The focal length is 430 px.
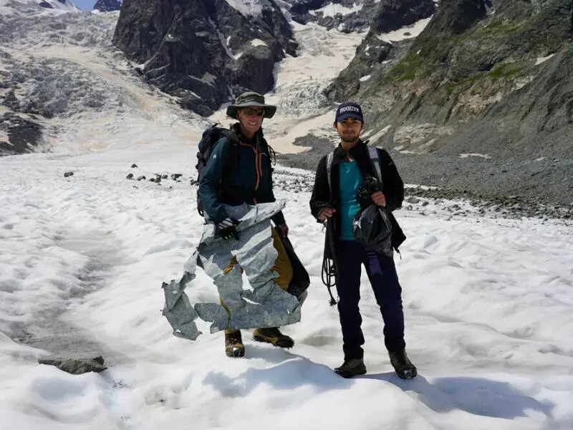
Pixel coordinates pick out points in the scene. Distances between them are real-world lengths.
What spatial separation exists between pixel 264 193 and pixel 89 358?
7.91 ft

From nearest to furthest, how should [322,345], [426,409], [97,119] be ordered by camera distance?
1. [426,409]
2. [322,345]
3. [97,119]

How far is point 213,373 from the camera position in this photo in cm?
399

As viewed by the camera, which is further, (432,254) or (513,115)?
(513,115)

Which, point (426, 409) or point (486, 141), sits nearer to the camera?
point (426, 409)

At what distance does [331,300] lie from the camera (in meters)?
4.56

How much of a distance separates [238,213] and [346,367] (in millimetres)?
1797

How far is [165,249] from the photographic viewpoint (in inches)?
359

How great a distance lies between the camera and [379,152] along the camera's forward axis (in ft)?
13.1

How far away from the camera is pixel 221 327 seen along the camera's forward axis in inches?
165

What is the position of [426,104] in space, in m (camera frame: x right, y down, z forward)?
(16.32, -12.82, 49.75)

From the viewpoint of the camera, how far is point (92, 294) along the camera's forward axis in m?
6.80

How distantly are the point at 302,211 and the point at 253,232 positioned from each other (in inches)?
356

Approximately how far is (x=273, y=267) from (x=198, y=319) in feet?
6.28

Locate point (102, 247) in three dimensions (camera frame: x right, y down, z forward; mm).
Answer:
(-4207, 743, 9734)

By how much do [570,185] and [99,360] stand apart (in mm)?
18930

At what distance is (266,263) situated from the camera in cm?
406

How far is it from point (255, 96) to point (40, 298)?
434cm

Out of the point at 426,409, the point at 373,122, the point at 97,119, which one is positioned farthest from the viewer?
the point at 97,119

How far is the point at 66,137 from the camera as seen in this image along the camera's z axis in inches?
2729

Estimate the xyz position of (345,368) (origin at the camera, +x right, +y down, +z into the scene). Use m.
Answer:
(0.55, 1.44, 4.00)

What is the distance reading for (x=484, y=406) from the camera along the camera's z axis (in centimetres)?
359

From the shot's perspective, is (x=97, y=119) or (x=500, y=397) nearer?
(x=500, y=397)
